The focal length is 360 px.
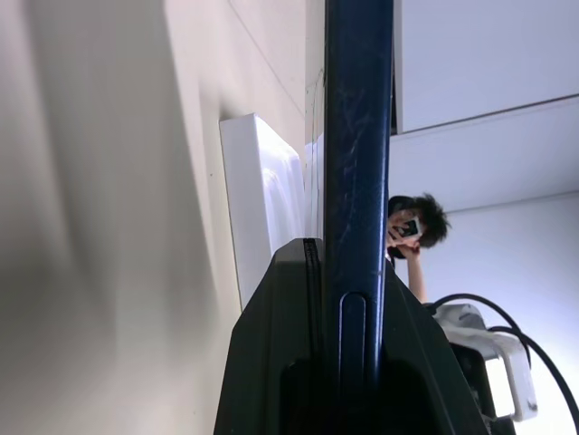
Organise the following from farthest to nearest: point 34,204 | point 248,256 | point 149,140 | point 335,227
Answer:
point 248,256, point 149,140, point 34,204, point 335,227

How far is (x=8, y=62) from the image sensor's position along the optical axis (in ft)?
0.296

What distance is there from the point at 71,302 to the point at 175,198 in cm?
6.5

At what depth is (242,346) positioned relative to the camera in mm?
62

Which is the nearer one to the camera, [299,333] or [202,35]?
[299,333]

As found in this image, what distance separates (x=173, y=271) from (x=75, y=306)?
46 mm

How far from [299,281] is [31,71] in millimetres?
94

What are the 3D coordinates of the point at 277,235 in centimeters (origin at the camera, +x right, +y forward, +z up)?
(-0.8, 21.3, -0.9)

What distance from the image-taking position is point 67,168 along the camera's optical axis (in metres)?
0.102

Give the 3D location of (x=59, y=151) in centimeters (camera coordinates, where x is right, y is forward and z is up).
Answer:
(-6.6, 10.0, 1.9)

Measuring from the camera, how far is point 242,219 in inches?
7.88

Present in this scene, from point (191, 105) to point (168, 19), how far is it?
42 millimetres

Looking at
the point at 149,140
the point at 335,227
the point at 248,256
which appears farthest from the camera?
the point at 248,256

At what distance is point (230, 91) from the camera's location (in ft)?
0.760

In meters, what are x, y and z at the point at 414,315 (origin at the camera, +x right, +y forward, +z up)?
(0.024, 0.069, -0.019)

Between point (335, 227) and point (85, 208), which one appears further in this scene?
point (85, 208)

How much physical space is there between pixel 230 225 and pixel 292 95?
9.84 inches

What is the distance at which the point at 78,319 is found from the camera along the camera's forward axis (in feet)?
0.320

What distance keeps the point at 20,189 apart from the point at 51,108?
1.08 inches

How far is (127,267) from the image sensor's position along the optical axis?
118mm

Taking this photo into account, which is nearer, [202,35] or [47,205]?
[47,205]

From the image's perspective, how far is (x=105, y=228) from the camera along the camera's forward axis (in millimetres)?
111

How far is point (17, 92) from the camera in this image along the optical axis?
91 mm
